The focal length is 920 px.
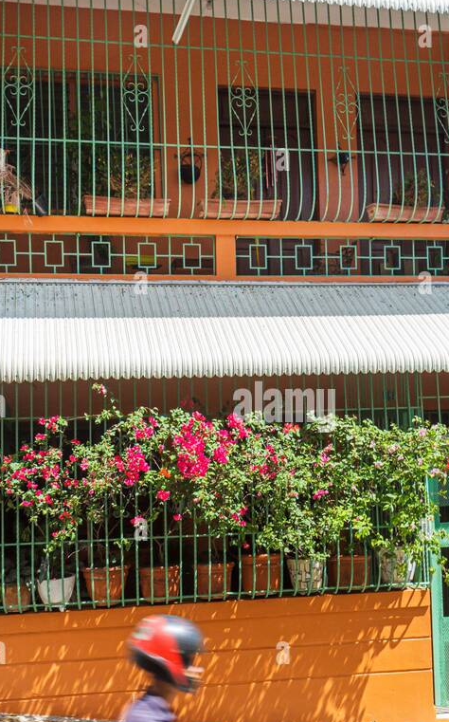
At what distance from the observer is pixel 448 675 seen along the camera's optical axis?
25.9 ft

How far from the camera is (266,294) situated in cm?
844

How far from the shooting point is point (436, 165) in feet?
32.3

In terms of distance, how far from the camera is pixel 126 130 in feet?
30.2

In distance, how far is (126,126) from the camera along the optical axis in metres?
9.24

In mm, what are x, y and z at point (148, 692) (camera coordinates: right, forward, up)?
(-273, 3196, -1172)

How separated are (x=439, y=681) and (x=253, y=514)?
2.40 metres

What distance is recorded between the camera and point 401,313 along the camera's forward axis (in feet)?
27.4

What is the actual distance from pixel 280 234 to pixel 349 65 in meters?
2.16

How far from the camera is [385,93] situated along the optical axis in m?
9.50

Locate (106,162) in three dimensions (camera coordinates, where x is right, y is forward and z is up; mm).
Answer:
(-1081, 8841, 1815)

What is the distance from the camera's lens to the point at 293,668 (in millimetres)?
7531

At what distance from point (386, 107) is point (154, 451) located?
4559 millimetres

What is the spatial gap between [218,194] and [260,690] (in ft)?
15.1

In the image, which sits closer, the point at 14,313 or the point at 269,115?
the point at 14,313

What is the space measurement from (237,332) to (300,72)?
3.36 meters

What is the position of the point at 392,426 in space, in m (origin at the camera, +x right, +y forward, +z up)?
(1.43, 7.73, -0.55)

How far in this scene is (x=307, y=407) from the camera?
26.1 feet

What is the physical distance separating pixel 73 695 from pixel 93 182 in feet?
14.3

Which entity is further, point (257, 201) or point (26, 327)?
point (257, 201)

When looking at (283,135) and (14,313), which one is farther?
(283,135)
